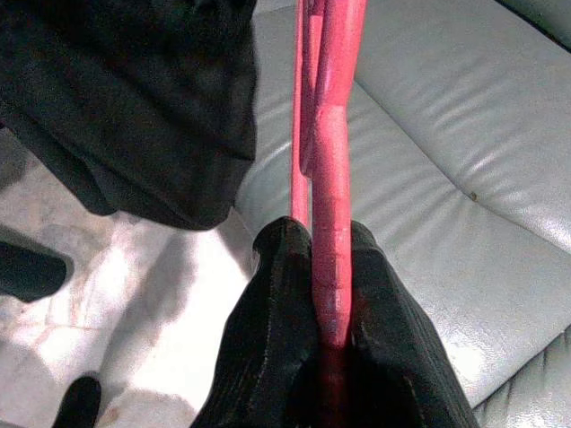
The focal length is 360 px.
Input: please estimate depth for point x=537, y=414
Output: 0.295 m
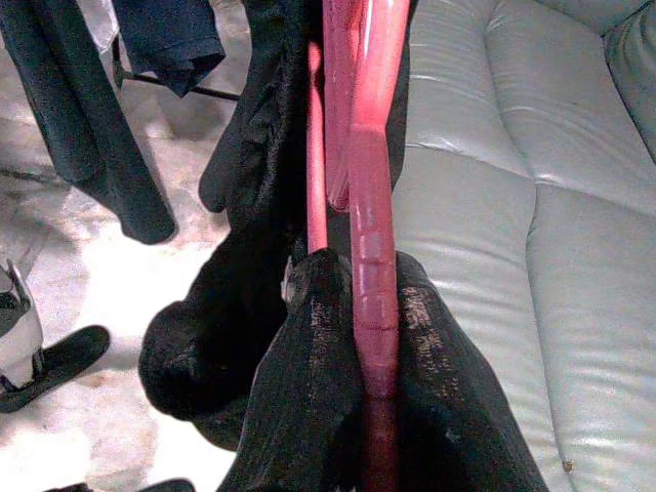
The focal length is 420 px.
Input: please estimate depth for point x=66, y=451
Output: 0.629 m
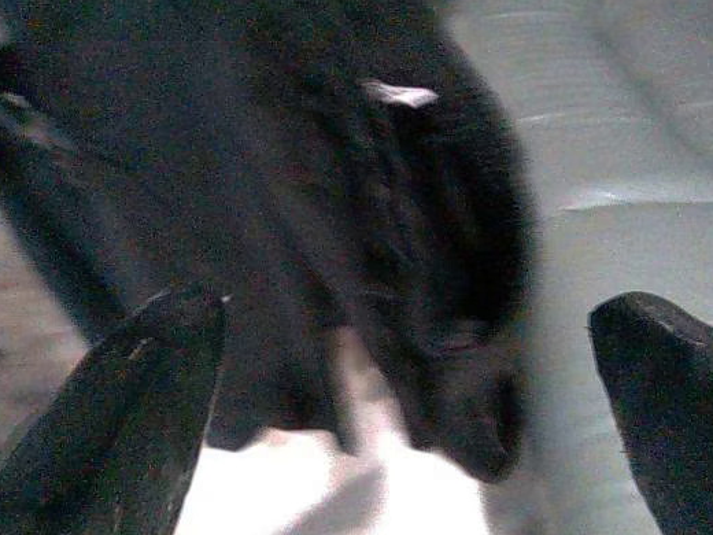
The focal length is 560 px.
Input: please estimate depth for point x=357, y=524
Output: 0.735 m
